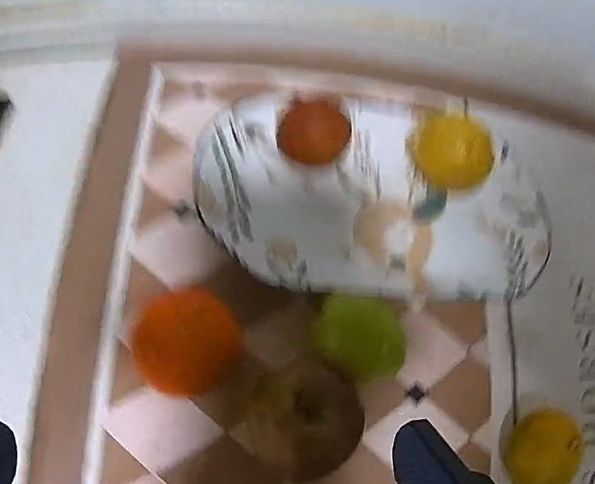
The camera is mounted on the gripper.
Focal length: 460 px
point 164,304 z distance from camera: 24.0 centimeters
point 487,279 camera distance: 31.7 centimeters
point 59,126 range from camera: 33.6 centimeters
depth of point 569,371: 31.2 centimeters
